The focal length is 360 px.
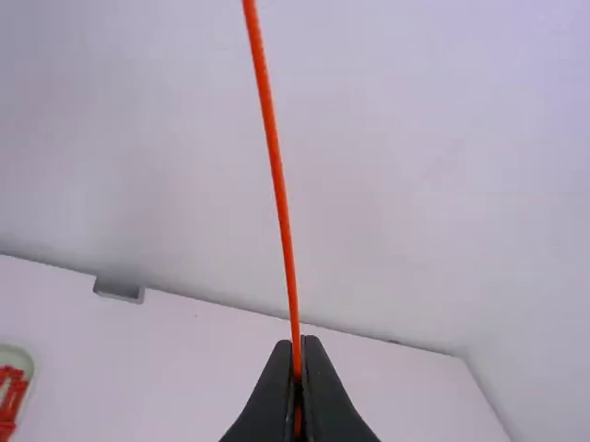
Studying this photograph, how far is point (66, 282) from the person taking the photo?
469 mm

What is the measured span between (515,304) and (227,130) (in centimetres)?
75.9

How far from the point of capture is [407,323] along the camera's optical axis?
776 mm

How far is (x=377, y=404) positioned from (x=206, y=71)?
0.574 meters

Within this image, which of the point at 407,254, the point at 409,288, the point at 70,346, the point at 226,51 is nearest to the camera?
the point at 226,51

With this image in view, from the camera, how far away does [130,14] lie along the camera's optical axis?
34.7 centimetres

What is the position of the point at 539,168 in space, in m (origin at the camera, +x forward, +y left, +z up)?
(0.583, -0.397, 0.092)

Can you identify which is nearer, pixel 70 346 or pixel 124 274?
pixel 70 346

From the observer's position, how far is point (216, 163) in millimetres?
460

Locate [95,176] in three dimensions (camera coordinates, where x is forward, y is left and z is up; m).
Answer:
(0.434, 0.243, 0.059)

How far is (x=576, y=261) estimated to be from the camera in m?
0.751

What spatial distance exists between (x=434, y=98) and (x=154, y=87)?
344mm

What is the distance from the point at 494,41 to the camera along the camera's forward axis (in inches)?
17.36

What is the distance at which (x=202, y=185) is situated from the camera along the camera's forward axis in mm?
473

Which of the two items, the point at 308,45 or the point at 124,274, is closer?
the point at 308,45

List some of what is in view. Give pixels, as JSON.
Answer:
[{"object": "red cable tie", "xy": [276, 184]}]

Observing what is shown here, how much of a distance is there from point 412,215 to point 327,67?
0.283m

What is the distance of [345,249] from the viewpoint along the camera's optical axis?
0.599 m
